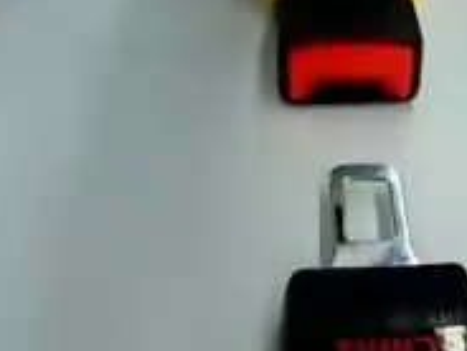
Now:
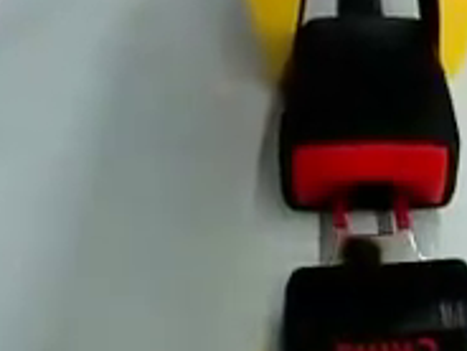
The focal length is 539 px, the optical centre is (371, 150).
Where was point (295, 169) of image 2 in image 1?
[290, 69]
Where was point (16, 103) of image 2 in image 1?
[37, 37]
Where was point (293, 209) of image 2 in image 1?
[287, 105]
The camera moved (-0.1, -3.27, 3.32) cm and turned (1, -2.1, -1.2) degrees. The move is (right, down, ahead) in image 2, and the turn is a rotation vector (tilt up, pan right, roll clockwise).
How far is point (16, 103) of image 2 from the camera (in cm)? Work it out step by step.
In image 1: (37, 37)
Lens distortion: too large to triangulate
Estimated depth ≈ 18.8 cm
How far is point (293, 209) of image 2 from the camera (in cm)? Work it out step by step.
In image 1: (287, 105)
Lens distortion: small
Without the rotation = (287, 105) rotated by (-1, 2.1, 1.2) degrees = (308, 113)
Parallax in y = 113 - 209 = -96 px
Pixels from centre = 113 - 150 = -37 px
Depth = (focal length * move down - pixels from centre * move ahead) / parallax = (539 * (-3.27) - (-37) * 3.32) / (-96) = (-1762.53 - (-122.84)) / (-96) = -1639.69 / (-96) = 17.1 cm
